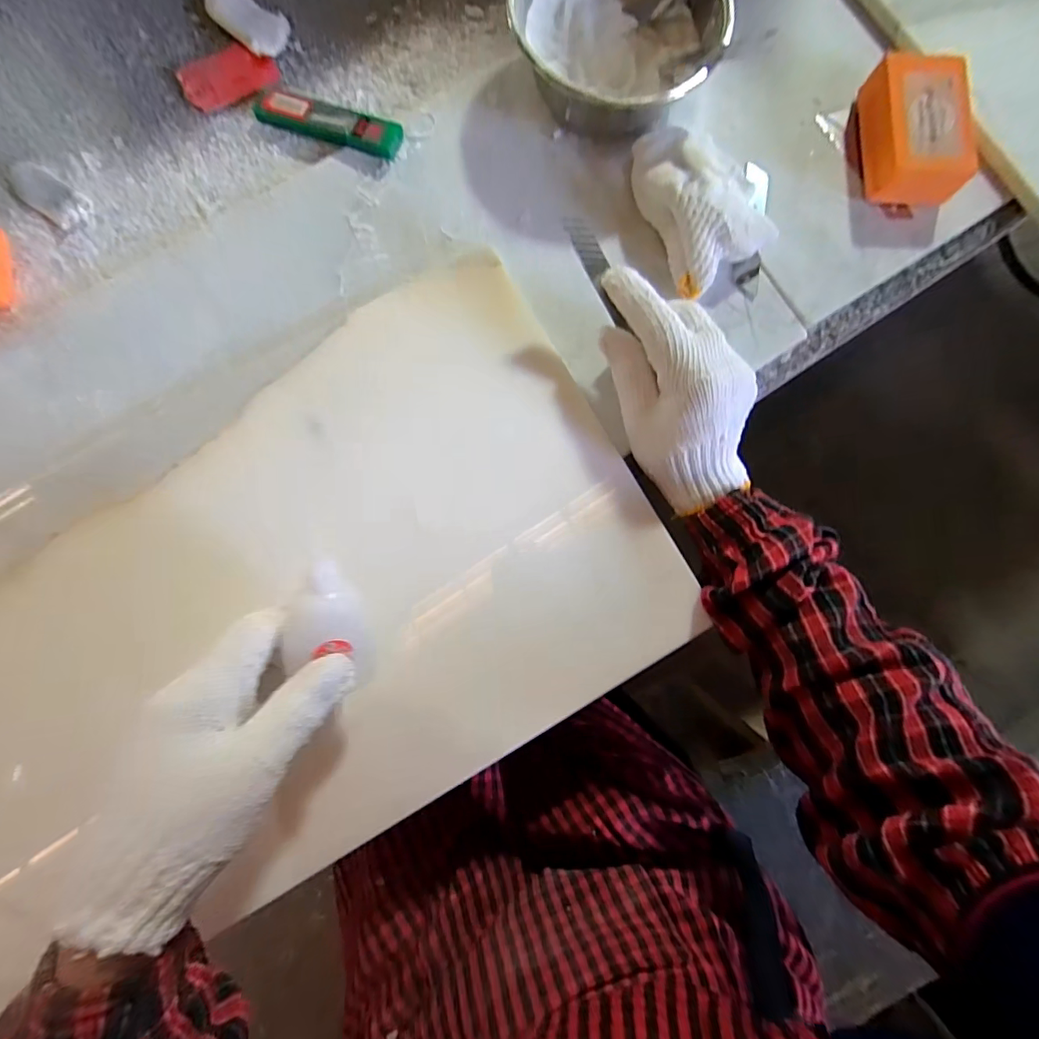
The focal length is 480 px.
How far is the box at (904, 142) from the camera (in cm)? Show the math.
Endpoints: (911, 52), (911, 212)
Actual span ≈ 11.7 cm
Apparent span = 212 - 52 = 160 px
Distance from the camera = focal length · actual span / apparent span = 480 · 11.7 / 160 = 35.1 cm
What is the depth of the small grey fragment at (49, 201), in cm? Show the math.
Endpoints: (9, 166), (84, 223)
Actual span ≈ 6.8 cm
Apparent span = √((84 - 9)² + (223 - 166)²) = 94 px
Distance from the camera = focal length · actual span / apparent span = 480 · 6.8 / 94 = 34.7 cm
